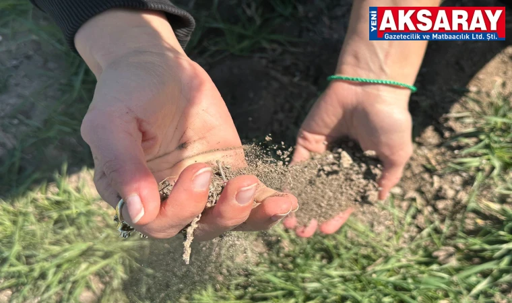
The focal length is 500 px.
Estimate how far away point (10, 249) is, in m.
0.351
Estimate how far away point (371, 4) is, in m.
0.323
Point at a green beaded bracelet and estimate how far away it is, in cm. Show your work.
Position in the image: (372, 81)
Edge pixels: (327, 77), (417, 89)
Size in the image = √((417 - 327)² + (89 - 77)²) = 91 px
Actual size ≈ 6.0 cm
Depth = focal length · actual size / size in the image = 500 · 6.0 / 91 = 33.0 cm
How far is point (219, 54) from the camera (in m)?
0.387
